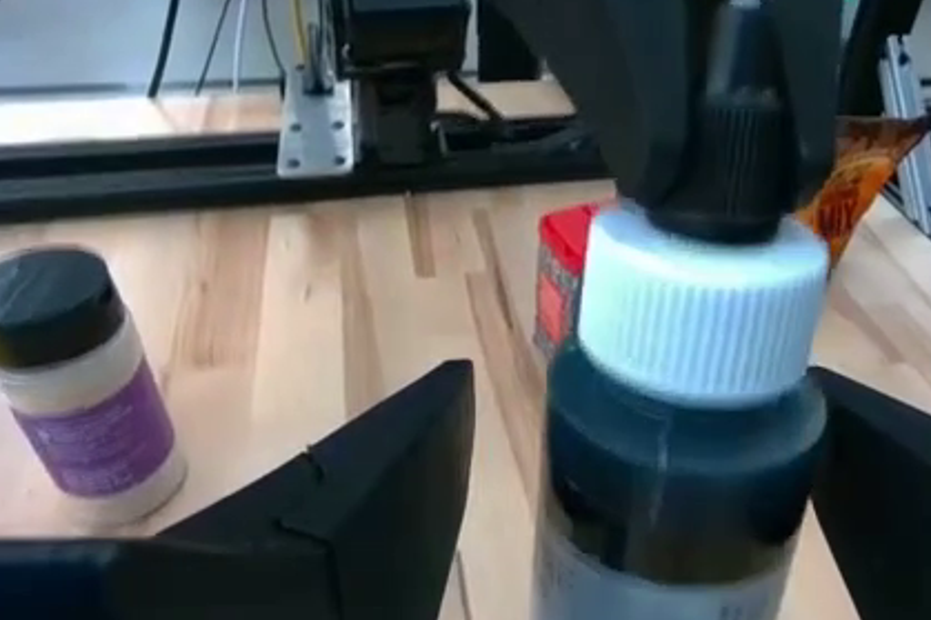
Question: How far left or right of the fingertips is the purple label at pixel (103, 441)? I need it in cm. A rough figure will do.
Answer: left by 19 centimetres

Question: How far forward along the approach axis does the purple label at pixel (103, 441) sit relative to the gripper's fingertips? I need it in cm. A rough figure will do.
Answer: ~13 centimetres

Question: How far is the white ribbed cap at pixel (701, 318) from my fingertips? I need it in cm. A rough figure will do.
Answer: ~4 centimetres

